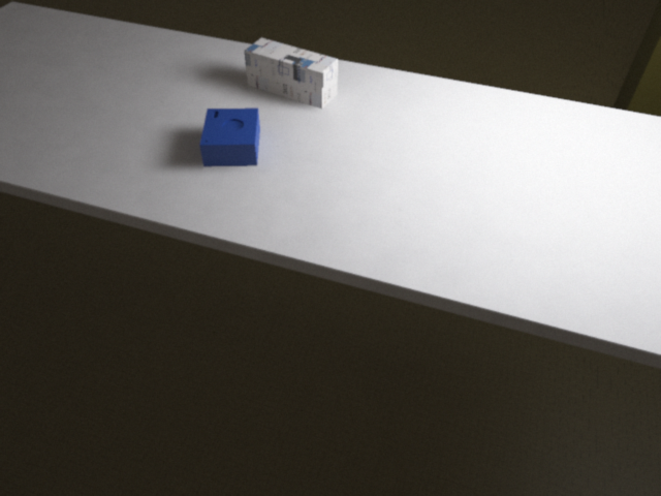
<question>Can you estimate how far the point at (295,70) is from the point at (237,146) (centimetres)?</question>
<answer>25.1</answer>
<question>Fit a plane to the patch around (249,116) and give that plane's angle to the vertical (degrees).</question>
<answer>90</answer>
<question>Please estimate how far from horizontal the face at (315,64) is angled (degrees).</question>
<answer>1</answer>
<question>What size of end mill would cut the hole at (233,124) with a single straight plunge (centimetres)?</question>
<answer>4.0</answer>
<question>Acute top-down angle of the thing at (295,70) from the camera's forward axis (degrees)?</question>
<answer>62</answer>
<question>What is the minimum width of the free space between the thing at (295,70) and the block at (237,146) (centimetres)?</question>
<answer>12.8</answer>
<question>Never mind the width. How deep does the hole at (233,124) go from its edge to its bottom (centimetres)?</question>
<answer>0.4</answer>
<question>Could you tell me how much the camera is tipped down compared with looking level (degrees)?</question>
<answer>46</answer>
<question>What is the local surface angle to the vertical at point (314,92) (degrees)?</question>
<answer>0</answer>
